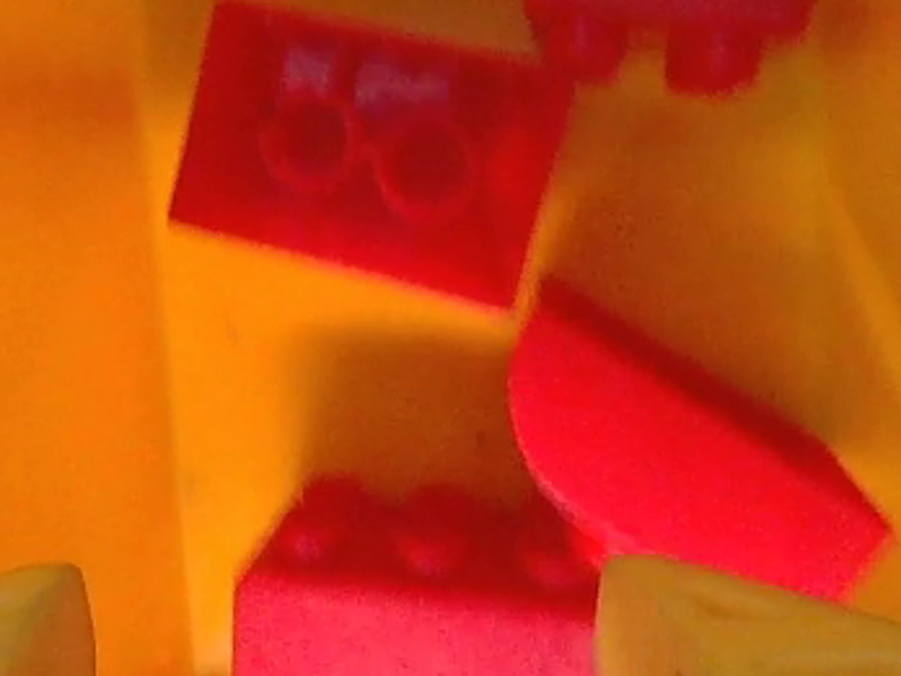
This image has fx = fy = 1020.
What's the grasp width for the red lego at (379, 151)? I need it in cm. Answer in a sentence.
The red lego at (379, 151) is approximately 3.0 centimetres in width.
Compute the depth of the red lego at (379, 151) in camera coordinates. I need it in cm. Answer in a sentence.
The range from the camera to the red lego at (379, 151) is 12.9 centimetres.
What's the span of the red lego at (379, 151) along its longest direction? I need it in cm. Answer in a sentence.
The physical length of the red lego at (379, 151) comes to roughly 4.7 centimetres.
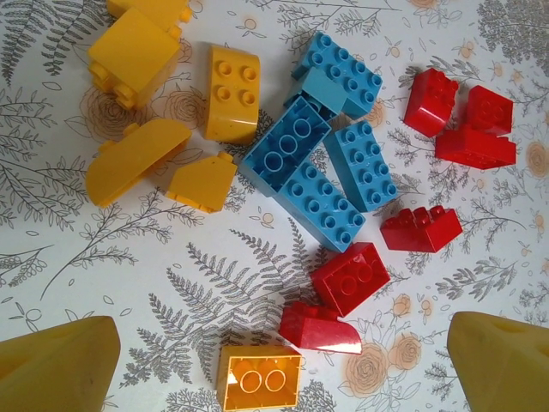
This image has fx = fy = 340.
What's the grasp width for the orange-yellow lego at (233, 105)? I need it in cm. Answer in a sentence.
The orange-yellow lego at (233, 105) is approximately 3.0 centimetres in width.
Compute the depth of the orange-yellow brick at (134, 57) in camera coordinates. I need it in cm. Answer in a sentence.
The range from the camera to the orange-yellow brick at (134, 57) is 18.0 centimetres.
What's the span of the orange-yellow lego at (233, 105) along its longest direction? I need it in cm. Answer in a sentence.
The physical length of the orange-yellow lego at (233, 105) comes to roughly 5.9 centimetres.
